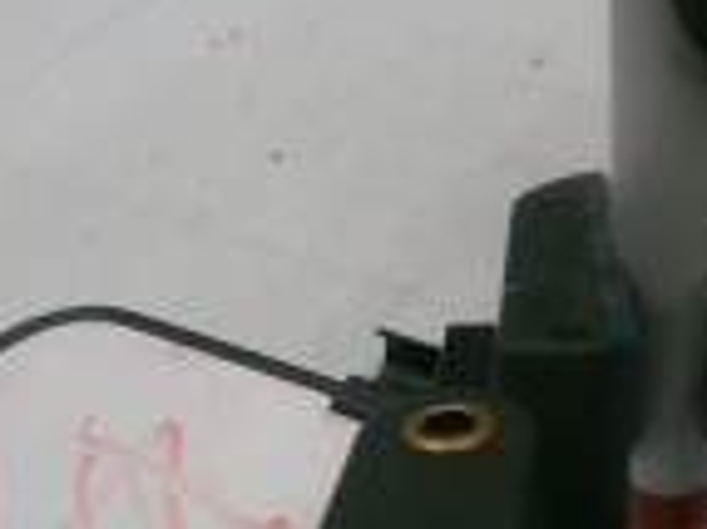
> Give an estimate of the distance between the spot at (467,220) and the spot at (472,244). In cm, please. Just the number.
0.8
> please estimate depth for the spot at (66,66)
In cm, please. Just the number.
29.6
> Would you say the spot at (170,304) lies more than 40 cm from where the camera is? Answer yes or no.
No
> Between the spot at (170,304) and the spot at (71,378), what's the distance (cm)? Just the number.
2.4
> how far between the spot at (42,284) and the spot at (66,66)
In cm, please. Just the number.
8.4
> What's the distance to the spot at (467,220) from the camera position (cm)? Just the number.
22.9
